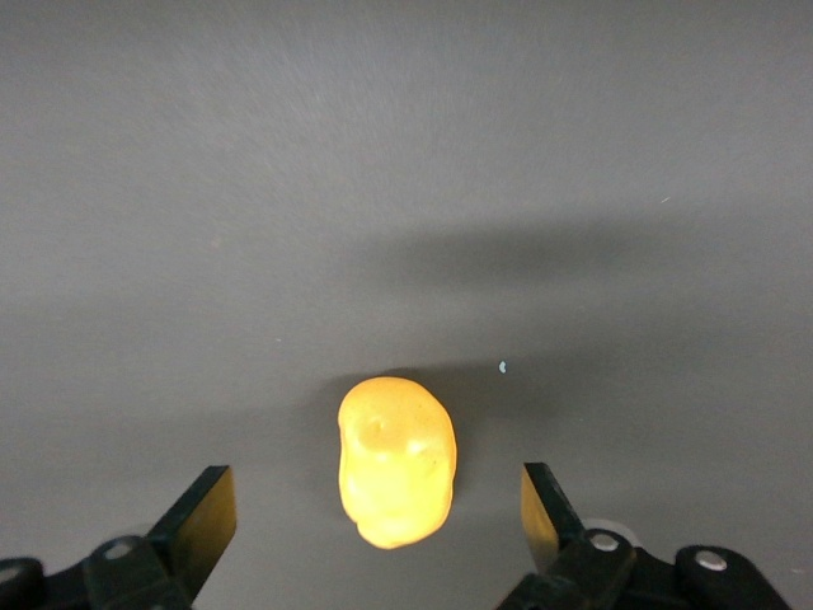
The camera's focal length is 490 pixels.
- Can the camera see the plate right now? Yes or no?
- no
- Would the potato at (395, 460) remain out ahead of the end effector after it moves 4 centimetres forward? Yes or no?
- yes
